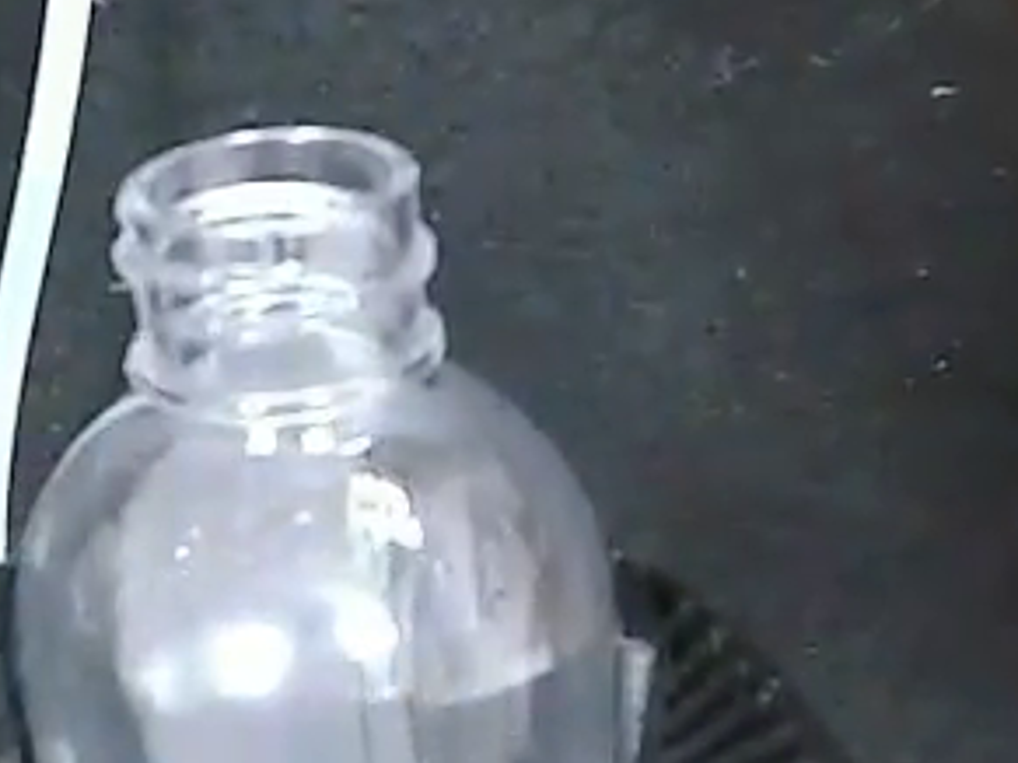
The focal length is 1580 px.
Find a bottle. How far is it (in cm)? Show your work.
Position in the image: (316, 589)
Endpoints: (26, 701), (617, 701)
Size in the image = 617 - 26 = 591 px
Physical size ≈ 4.5 cm
Depth = focal length * physical size / size in the image = 1580 * 4.5 / 591 = 12.0 cm
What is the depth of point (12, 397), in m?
0.15
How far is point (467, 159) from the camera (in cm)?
14.0
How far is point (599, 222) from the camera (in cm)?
14.3
